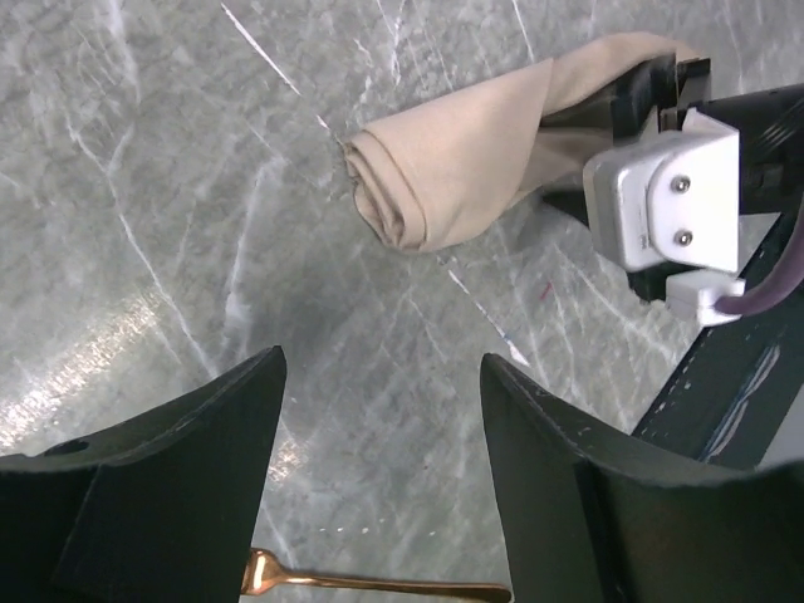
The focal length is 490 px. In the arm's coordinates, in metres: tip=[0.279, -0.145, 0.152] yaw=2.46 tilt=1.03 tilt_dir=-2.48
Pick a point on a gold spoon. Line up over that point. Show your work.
Gold spoon: at (266, 572)
Going straight down, the gripper lands at: (302, 359)
Offset right in the picture ≈ -0.016 m
Offset up in the picture ≈ -0.116 m
Picture right, in the arm's axes = (cos(yaw), sin(yaw)) = (cos(2.46), sin(2.46)) = (-0.777, 0.630)
Picture up, in the arm's axes = (-sin(yaw), cos(yaw)) = (-0.630, -0.777)
Move = offset right × picture right + offset up × picture up = -0.016 × (-0.777, 0.630) + (-0.116) × (-0.630, -0.777) = (0.086, 0.080) m
Goal = tip + move = (0.279, -0.145) + (0.086, 0.080) = (0.365, -0.065) m
Length of the move = √(0.086² + 0.080²) = 0.117 m
Lined up before moving (within 0.02 m)? 0.117 ≥ 0.02, so no
